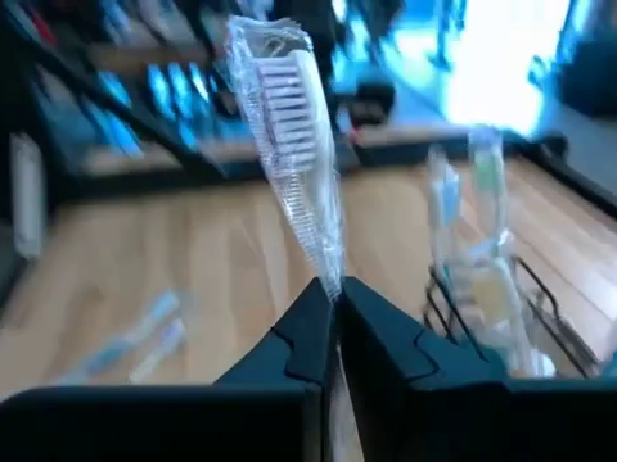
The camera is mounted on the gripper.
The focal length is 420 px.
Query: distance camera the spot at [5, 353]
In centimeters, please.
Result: 37.7 centimetres
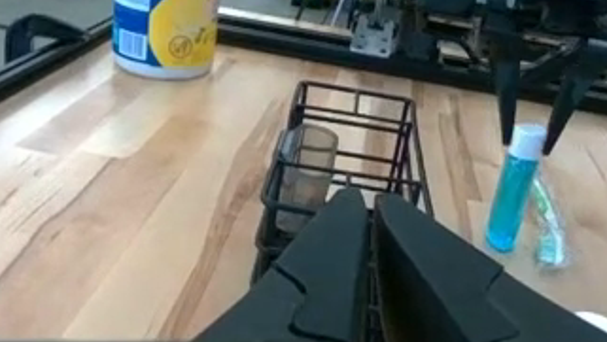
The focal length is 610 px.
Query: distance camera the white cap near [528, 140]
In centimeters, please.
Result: 41.0 centimetres
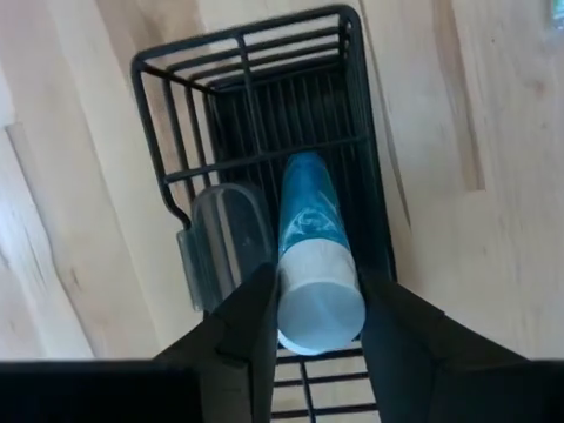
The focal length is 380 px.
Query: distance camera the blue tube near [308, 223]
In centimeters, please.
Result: 11.4 centimetres
